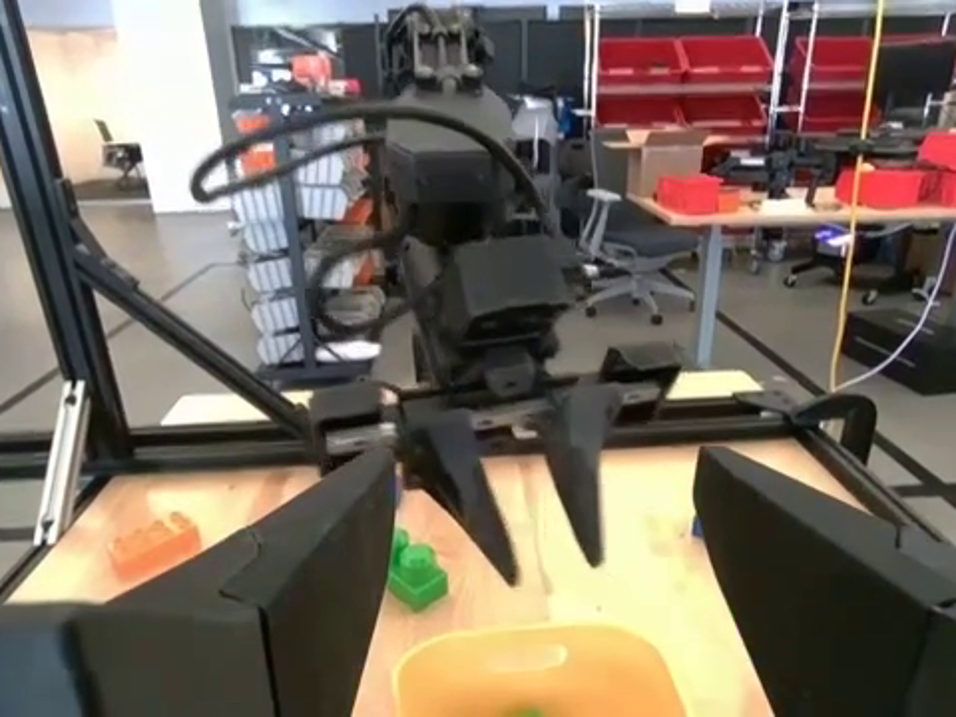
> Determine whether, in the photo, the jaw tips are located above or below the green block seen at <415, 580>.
above
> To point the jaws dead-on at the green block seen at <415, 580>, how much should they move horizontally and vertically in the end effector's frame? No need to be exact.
left by 6 cm and down by 26 cm
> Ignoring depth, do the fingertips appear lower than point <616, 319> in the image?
yes
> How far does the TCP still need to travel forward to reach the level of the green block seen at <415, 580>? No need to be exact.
roughly 29 cm
